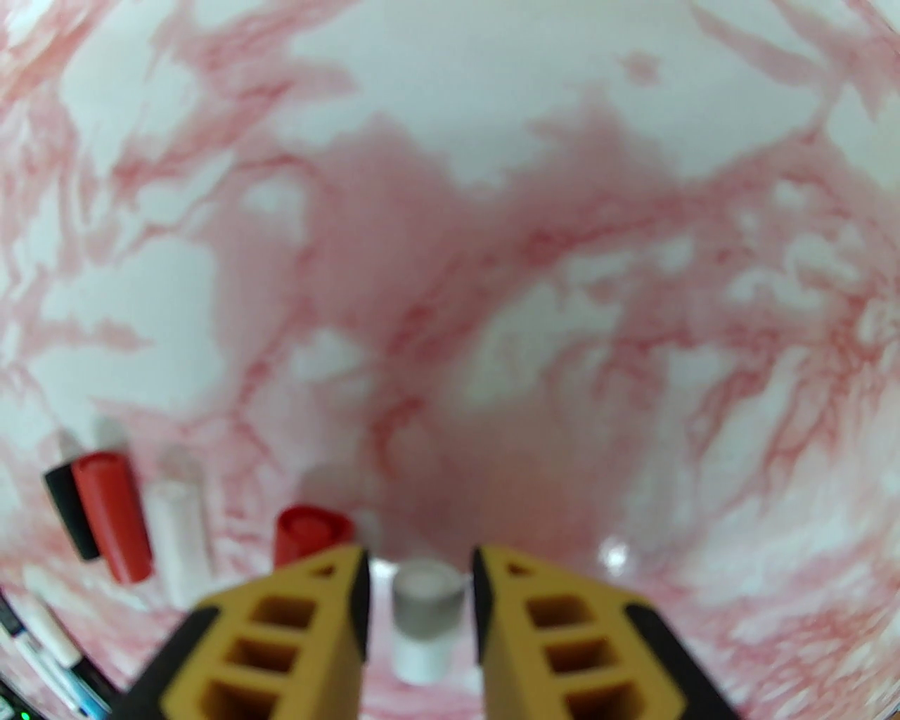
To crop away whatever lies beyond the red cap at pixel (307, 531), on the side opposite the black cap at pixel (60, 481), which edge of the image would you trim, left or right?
right
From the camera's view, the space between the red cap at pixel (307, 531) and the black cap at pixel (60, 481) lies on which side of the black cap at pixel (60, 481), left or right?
right
